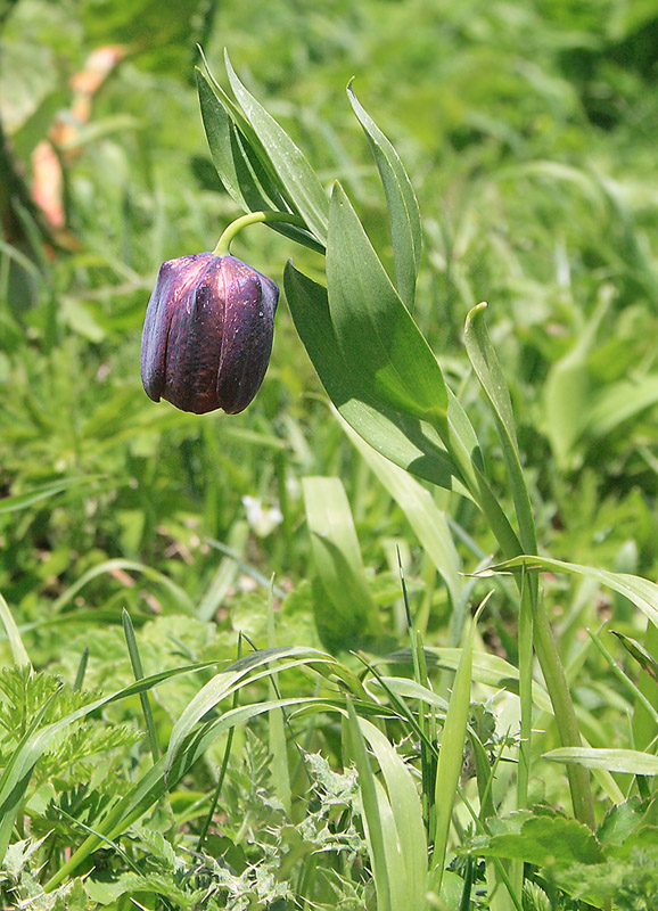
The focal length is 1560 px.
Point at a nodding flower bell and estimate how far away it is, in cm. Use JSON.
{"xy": [207, 333], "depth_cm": 36.0}
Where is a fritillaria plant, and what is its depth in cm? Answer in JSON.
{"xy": [347, 358], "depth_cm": 37.0}
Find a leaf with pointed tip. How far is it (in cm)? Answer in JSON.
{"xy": [501, 415], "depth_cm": 37.3}
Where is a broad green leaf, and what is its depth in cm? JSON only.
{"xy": [377, 322], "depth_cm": 36.5}
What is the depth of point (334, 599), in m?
0.46
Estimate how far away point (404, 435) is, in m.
0.39
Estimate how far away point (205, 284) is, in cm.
35.9
